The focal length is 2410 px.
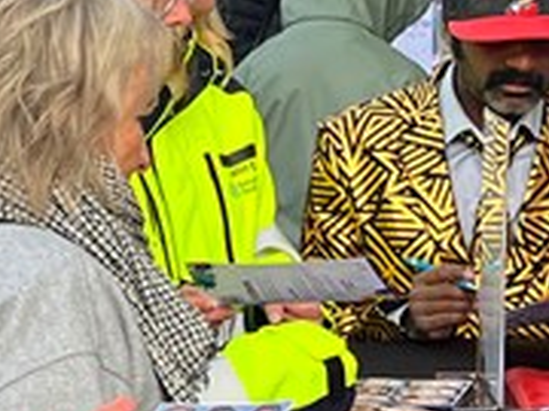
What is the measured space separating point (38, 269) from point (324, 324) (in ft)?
5.69

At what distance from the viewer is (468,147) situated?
505cm

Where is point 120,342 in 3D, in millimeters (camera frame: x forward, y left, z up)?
(3614, 230, -205)

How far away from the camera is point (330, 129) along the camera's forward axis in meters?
5.10

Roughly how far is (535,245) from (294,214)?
5.95 feet

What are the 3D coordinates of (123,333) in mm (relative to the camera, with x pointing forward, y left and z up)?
(3631, 226, -192)

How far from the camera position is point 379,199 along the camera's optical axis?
198 inches

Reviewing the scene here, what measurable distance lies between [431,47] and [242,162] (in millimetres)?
3987

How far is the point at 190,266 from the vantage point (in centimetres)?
502

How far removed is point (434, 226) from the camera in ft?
16.4

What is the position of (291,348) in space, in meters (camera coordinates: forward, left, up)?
(4.26, -0.03, -0.25)

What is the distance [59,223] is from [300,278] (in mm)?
882

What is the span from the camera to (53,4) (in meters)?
3.81

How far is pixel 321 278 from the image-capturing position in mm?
4431

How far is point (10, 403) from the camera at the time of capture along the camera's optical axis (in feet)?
11.3

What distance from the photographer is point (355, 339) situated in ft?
16.9
